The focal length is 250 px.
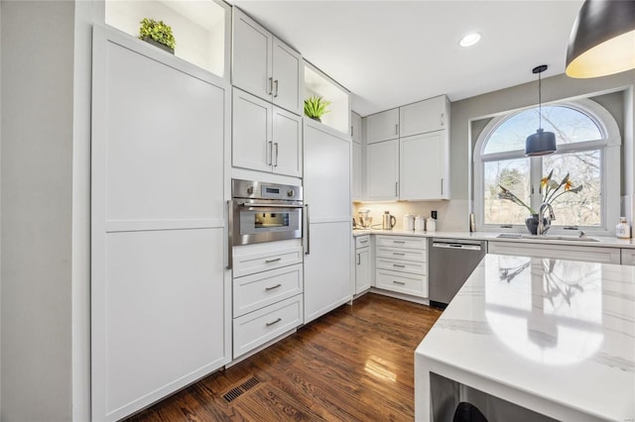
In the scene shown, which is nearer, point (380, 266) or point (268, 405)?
point (268, 405)

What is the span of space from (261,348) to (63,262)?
4.66 ft

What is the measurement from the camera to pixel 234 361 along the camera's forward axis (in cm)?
181

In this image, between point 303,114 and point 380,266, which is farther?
point 380,266

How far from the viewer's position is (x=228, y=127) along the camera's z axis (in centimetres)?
172

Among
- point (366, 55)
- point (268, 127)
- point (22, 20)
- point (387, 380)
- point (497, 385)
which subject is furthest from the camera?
point (366, 55)

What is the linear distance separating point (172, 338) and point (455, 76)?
3.44 meters

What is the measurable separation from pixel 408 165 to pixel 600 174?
1.90m

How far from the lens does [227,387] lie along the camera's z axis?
5.24ft

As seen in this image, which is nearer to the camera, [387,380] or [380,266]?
[387,380]

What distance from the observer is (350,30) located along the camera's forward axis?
201cm

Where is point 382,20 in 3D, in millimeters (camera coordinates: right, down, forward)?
(495, -1454, 1910)

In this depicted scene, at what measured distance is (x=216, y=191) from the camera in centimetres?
166

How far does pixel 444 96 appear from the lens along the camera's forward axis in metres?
3.11

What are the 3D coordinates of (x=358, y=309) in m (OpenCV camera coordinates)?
(0.47, 1.13, 2.88)

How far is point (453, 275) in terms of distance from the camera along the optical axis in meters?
2.76

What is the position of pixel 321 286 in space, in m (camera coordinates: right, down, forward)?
(0.04, 0.76, 2.53)

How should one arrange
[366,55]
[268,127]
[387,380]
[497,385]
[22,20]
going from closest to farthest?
[497,385]
[22,20]
[387,380]
[268,127]
[366,55]

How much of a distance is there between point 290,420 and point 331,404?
0.84 ft

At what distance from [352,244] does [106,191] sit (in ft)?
7.68

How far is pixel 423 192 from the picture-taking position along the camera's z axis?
327 cm

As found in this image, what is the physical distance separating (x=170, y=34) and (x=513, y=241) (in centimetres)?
324

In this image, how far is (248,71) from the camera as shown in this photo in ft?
6.11
